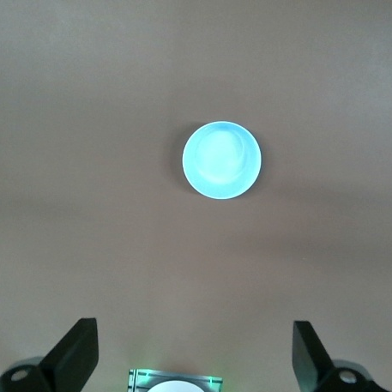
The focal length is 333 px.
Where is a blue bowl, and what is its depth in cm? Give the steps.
Position in the image: (221, 159)
Opposite edges: (182, 160), (261, 160)
Size in pixels = 261 − 182 = 79 px
Physical size ≈ 12.2 cm
Distance = focal length × physical size ÷ size in pixels = 333 × 12.2 ÷ 79 = 51.4 cm
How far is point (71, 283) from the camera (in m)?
0.614
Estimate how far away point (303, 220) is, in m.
0.587
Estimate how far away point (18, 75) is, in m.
0.494
